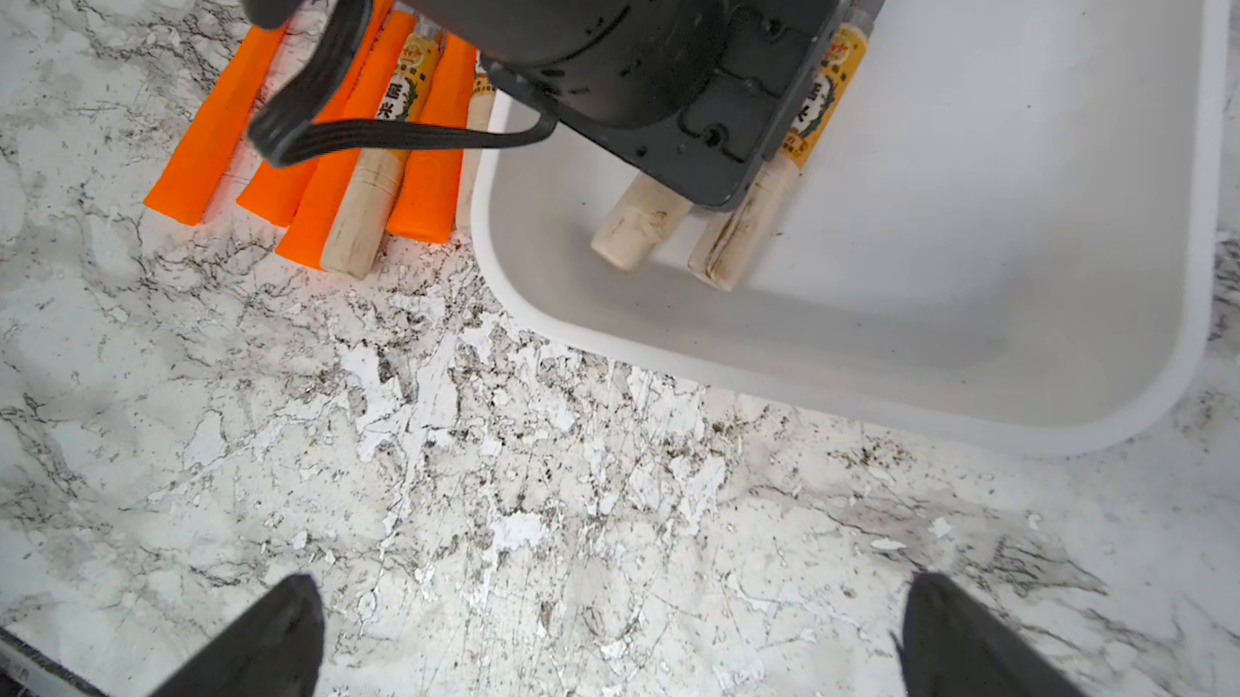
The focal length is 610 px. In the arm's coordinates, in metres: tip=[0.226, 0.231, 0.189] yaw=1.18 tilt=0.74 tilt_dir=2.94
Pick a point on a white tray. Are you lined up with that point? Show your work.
White tray: at (978, 288)
Spot straight below the gripper: (669, 503)
Error right in the picture: about 0.136 m
Error up in the picture: about 0.085 m
Picture right, in the arm's axes = (cos(yaw), sin(yaw)) = (cos(1.18), sin(1.18)) = (0.381, 0.925)
Picture up, in the arm's axes = (-sin(yaw), cos(yaw)) = (-0.925, 0.381)
Move = error right * picture right + error up * picture up = 0.136 * (0.381, 0.925) + 0.085 * (-0.925, 0.381) = (-0.027, 0.158) m
Goal = tip + move = (0.226, 0.231) + (-0.027, 0.158) = (0.199, 0.389) m
Length of the move = sqrt((-0.027)^2 + 0.158^2) = 0.160 m
Lined up (within 0.02 m)? 0.160 >= 0.02, so no
